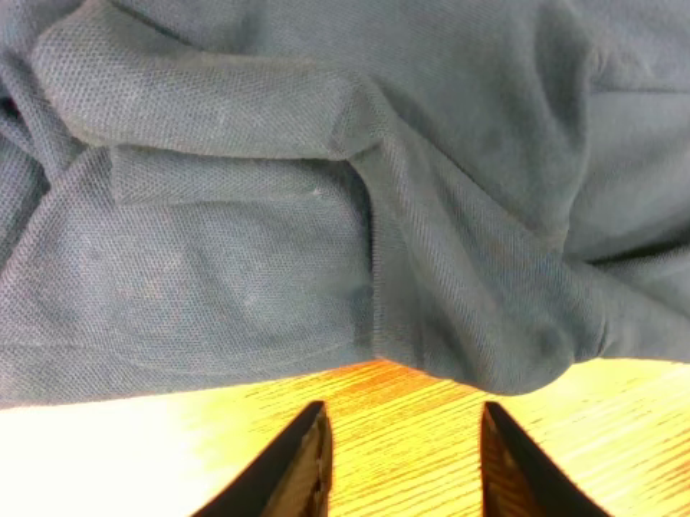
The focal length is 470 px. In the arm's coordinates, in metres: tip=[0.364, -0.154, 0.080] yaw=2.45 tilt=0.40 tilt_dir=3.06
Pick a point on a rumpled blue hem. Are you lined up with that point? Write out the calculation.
Rumpled blue hem: at (378, 246)
Where the gripper would land: (329, 296)
Error right in the image ≈ 0.017 m
Error up in the image ≈ 0.020 m
Image right, in the arm's axes = (cos(yaw), sin(yaw)) = (cos(2.45), sin(2.45)) = (-0.770, 0.638)
Image up, in the arm's axes = (-sin(yaw), cos(yaw)) = (-0.638, -0.770)
Move = error right × image right + error up × image up = 0.017 × (-0.770, 0.638) + 0.020 × (-0.638, -0.770) = (-0.026, -0.005) m
New position = tip + move = (0.364, -0.154) + (-0.026, -0.005) = (0.338, -0.159) m
Length of the move = √((-0.026)² + (-0.005)²) = 0.026 m
Lined up (within 0.02 m)? 0.026 ≥ 0.02, so no
